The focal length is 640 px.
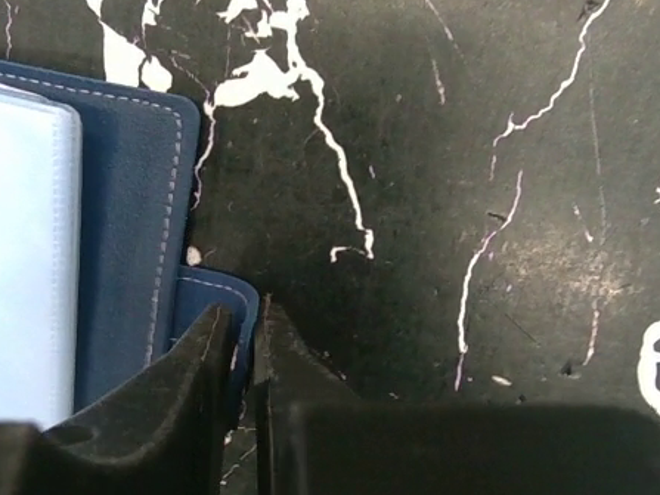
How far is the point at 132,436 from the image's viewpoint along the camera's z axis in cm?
7.1

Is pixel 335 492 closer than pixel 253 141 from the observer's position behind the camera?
Yes

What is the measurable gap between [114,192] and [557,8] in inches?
4.10

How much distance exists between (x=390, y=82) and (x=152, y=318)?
0.264 ft

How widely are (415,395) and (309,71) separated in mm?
82

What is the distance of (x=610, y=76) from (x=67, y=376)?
0.141m

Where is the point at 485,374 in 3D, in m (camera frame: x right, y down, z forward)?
(0.036, 0.030, 0.157)

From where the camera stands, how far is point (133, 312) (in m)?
0.157

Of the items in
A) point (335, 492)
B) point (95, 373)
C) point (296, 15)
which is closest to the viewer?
point (335, 492)

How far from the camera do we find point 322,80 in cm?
14.0

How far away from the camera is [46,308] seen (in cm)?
14.7

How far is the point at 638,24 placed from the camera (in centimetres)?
13.1

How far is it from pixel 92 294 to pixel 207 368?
0.069 metres

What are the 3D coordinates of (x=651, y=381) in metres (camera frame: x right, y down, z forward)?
(0.073, 0.031, 0.153)

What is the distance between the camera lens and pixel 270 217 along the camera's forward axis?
0.495 feet

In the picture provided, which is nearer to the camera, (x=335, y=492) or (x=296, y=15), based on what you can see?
(x=335, y=492)

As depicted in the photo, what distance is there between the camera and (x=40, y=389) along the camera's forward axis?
0.156 meters

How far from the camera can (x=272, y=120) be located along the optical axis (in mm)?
144

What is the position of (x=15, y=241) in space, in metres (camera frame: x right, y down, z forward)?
(-0.073, -0.001, 0.143)

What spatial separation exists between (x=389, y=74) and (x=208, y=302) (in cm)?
6.9

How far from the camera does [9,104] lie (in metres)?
0.131

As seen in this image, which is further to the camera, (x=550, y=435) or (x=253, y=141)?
(x=253, y=141)

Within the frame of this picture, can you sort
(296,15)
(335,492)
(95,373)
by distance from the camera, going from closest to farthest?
(335,492) < (296,15) < (95,373)
